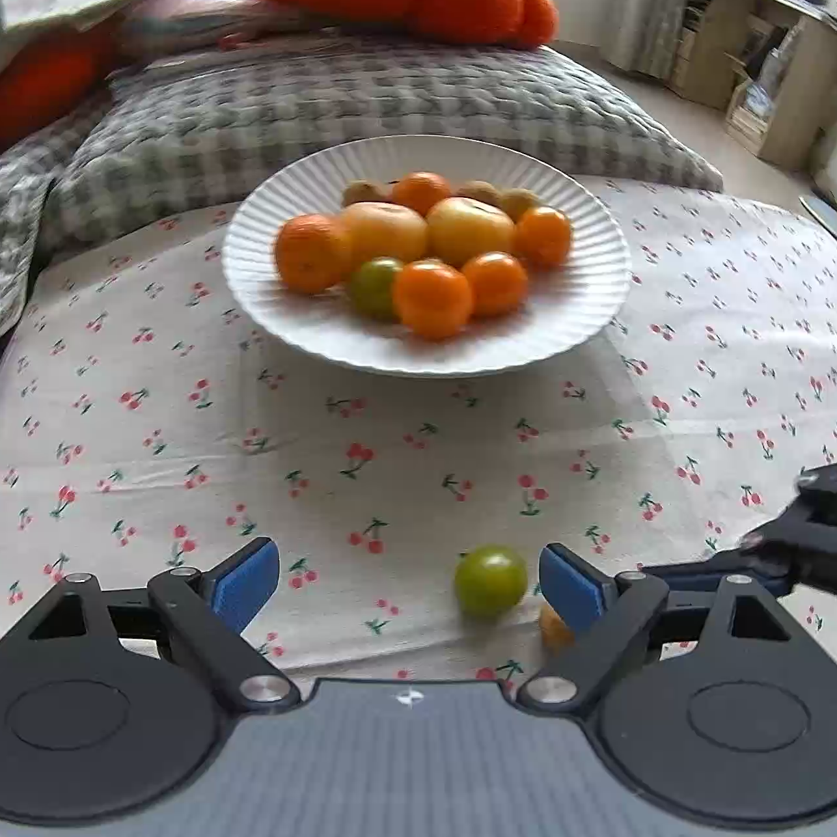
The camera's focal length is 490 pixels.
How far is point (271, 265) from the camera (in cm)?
23.0
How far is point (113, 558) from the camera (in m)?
0.184
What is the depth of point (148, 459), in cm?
21.0
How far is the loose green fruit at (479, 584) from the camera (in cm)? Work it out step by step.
Real size: about 2.7 cm
Opposite edges: (453, 584), (528, 584)
Apparent size = 528 - 453 = 75 px
Depth = focal length * real size / apparent size = 490 * 2.7 / 75 = 17.6 cm
